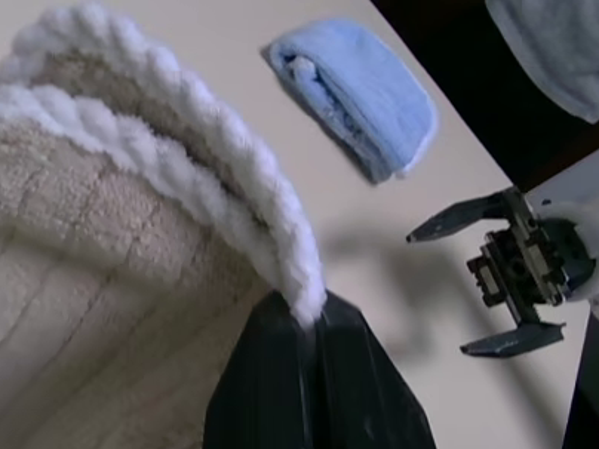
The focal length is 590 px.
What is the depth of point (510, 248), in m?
0.388
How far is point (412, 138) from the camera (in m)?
0.453
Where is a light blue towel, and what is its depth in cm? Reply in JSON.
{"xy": [334, 65], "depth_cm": 45.0}
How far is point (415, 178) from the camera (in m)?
0.552
